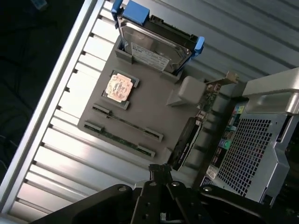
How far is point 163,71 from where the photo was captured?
1.082 feet

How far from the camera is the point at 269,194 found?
213mm

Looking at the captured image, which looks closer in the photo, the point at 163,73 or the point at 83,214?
the point at 83,214

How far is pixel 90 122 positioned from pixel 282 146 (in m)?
0.307

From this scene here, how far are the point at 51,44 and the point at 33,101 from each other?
38.1cm

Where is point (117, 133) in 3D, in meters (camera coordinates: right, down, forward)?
(-0.063, 0.037, 0.361)

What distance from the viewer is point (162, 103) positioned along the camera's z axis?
1.197 feet

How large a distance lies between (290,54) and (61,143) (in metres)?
0.513

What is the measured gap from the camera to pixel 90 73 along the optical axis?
0.366 meters

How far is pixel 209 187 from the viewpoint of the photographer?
103 mm

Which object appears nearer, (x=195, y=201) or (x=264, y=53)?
(x=195, y=201)

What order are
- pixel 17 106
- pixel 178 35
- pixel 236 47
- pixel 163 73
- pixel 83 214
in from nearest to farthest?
pixel 83 214 → pixel 178 35 → pixel 163 73 → pixel 236 47 → pixel 17 106

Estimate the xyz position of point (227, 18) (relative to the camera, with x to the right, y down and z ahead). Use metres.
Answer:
(0.164, -0.201, 0.382)

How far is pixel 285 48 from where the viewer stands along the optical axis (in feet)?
1.276

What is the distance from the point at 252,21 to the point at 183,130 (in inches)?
11.03

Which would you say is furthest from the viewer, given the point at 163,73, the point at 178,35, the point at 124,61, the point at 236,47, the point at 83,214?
the point at 236,47

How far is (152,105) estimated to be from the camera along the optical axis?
364 mm

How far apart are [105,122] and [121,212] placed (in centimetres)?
27.5

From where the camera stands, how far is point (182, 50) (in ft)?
0.746

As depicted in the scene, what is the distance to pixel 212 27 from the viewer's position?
14.97 inches

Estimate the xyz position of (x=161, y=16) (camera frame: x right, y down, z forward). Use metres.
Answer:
(0.026, -0.202, 0.375)

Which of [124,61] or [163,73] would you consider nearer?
[163,73]

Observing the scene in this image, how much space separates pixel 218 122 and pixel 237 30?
197mm
